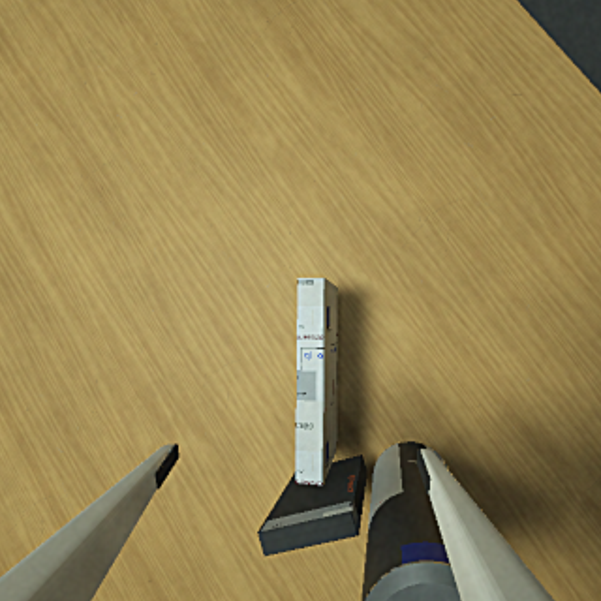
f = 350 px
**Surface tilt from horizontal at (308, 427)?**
roughly 0°

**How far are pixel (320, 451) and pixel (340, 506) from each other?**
roughly 3.0cm

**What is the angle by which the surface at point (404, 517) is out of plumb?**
roughly 0°

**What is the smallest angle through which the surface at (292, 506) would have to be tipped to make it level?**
roughly 90°

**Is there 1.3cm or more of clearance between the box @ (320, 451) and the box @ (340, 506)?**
no

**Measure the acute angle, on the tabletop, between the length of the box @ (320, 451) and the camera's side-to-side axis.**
roughly 89°

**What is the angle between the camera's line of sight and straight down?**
roughly 15°

